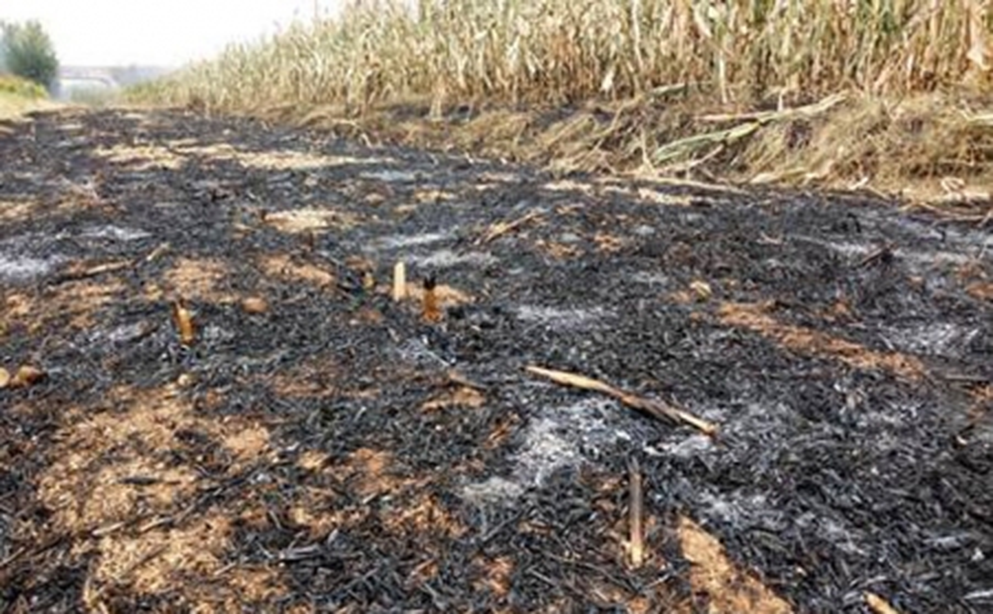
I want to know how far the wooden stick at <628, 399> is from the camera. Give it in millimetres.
Its depth is about 2315 millimetres.
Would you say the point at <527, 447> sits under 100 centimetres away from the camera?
No
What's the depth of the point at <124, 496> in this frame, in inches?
The depth is 80.3 inches.
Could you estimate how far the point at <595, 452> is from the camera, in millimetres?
Approximately 2157 millimetres.
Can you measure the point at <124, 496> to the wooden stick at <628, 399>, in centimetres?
~96.1 centimetres
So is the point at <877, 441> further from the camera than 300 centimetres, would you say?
No
